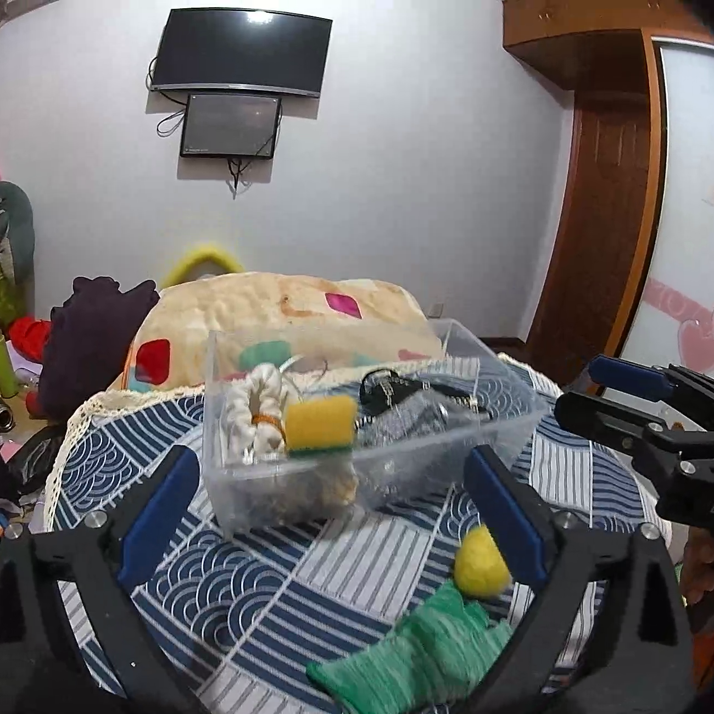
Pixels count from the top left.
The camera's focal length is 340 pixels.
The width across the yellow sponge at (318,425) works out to 1.5 inches.
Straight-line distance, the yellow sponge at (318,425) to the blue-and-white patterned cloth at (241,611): 5.1 inches.
